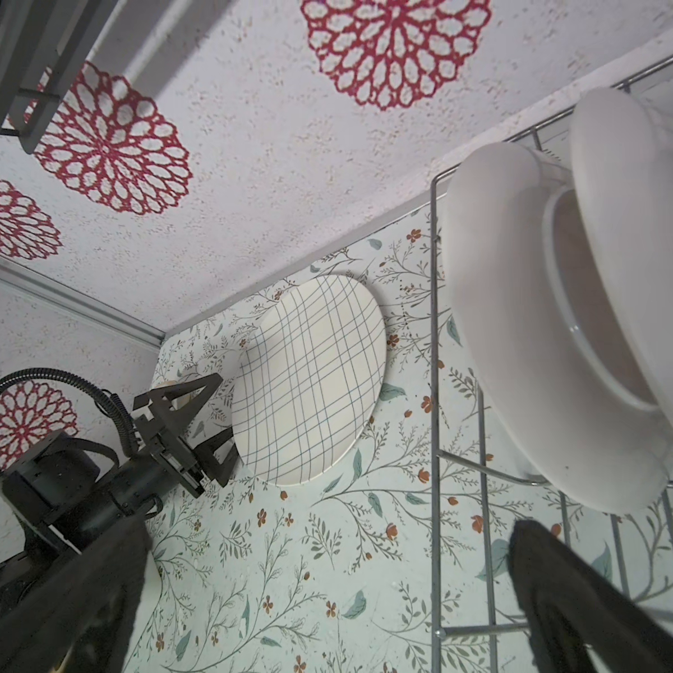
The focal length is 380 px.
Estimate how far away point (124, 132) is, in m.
0.464
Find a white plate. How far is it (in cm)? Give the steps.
Location: (307, 386)
Edge pixels: (260, 476), (357, 282)
Apparent span = √((357 - 260)² + (476 - 282)²) = 217 px
True span ≈ 25.9 cm
Distance = focal length · true span / apparent span = 380 · 25.9 / 217 = 45.4 cm
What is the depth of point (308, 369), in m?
0.485
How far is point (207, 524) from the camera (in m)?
0.503
